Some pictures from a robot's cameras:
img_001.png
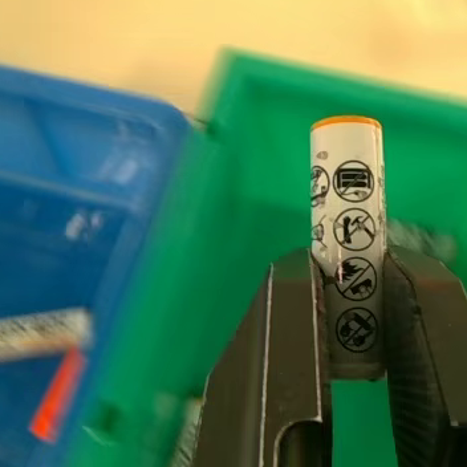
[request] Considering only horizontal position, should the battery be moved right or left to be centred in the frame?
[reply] left
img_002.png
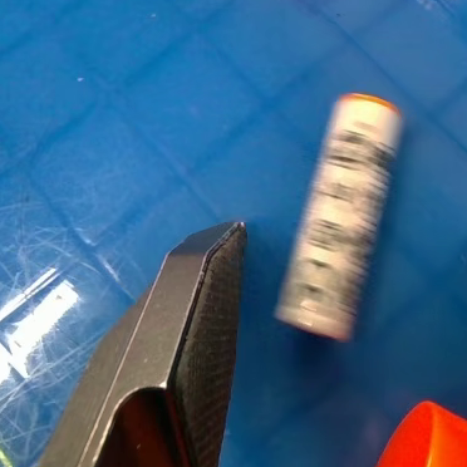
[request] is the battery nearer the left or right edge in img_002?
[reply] right
